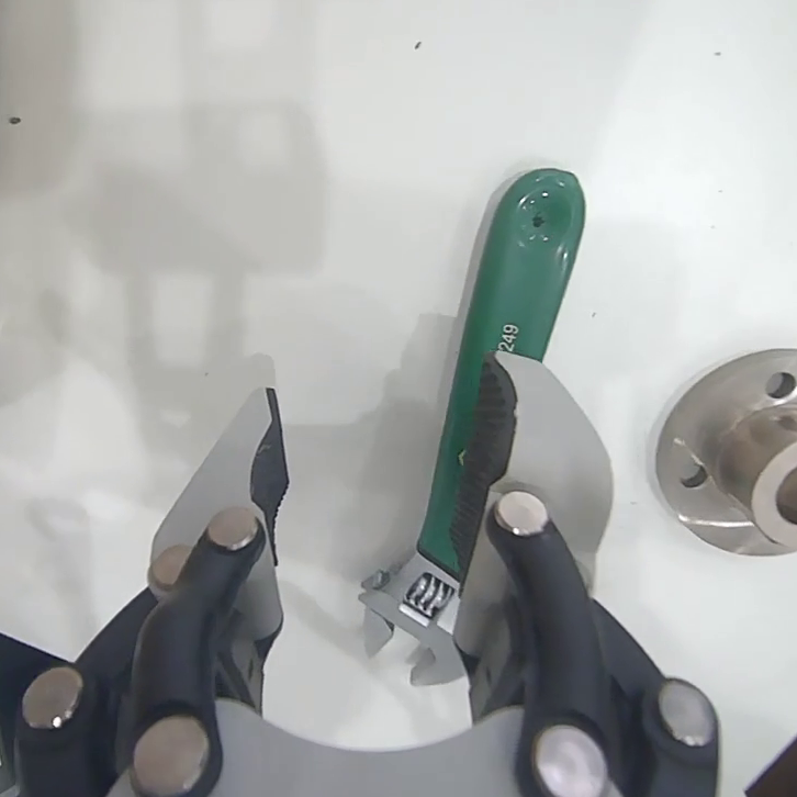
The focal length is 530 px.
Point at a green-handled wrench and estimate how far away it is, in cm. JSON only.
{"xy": [536, 229], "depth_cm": 12.3}
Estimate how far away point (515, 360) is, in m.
0.110
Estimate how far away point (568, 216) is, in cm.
12.1
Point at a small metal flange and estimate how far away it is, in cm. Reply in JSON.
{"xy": [775, 456], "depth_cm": 11.7}
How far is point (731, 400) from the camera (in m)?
0.133
